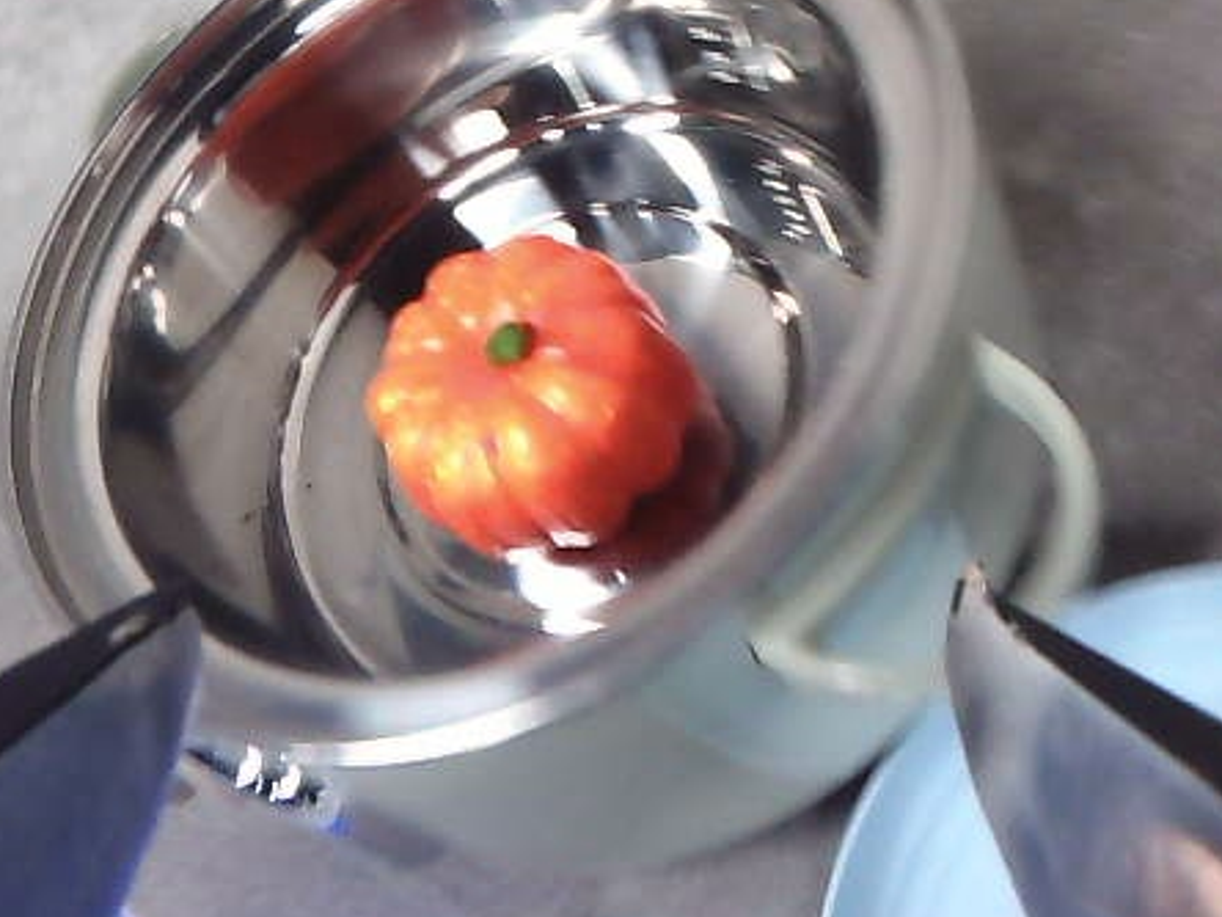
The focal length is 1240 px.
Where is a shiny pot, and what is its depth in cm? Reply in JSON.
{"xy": [306, 139], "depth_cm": 36.4}
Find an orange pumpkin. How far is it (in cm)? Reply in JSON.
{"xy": [527, 392], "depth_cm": 28.9}
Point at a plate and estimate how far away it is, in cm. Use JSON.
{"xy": [942, 907], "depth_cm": 29.7}
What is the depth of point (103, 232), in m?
0.337
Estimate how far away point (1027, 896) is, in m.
0.110
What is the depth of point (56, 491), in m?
0.298
